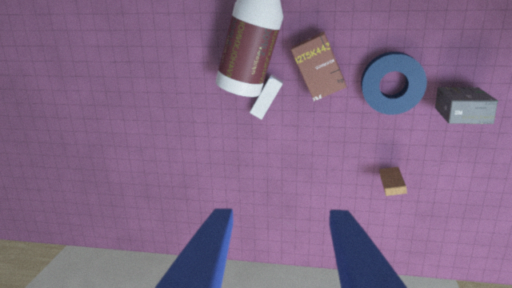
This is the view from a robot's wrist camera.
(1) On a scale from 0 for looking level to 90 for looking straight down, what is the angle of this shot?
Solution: about 66 degrees
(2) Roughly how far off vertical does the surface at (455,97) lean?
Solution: about 1 degree
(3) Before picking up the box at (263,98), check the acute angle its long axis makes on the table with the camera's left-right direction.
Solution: about 61 degrees
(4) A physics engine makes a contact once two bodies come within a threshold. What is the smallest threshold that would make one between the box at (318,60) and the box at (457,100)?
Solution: about 10.5 centimeters
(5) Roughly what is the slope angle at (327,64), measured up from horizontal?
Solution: about 0 degrees
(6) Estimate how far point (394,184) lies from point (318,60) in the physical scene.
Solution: about 17.0 centimeters
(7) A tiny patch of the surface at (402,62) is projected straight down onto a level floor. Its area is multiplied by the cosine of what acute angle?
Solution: about 0 degrees
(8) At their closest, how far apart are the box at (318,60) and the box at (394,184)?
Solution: about 12.3 centimeters
